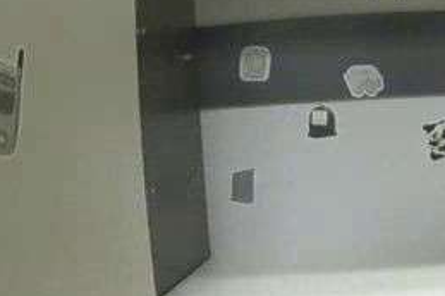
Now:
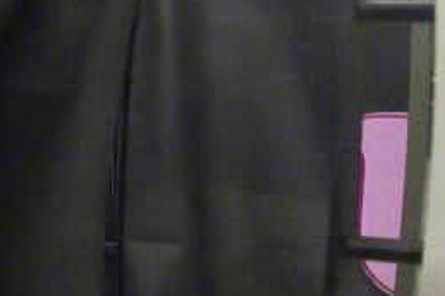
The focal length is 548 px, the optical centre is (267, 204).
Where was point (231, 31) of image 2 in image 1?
hidden
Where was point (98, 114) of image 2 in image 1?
out of view
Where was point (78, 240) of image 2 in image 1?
out of view
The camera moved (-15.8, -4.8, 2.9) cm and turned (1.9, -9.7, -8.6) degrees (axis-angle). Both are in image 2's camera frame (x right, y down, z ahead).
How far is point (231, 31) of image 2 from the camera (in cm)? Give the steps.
Same point in image 1: hidden, so can't triangulate
Depth ≈ 77.2 cm
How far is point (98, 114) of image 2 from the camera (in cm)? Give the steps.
Same point in image 1: out of view, so can't triangulate
Depth ≈ 71.6 cm
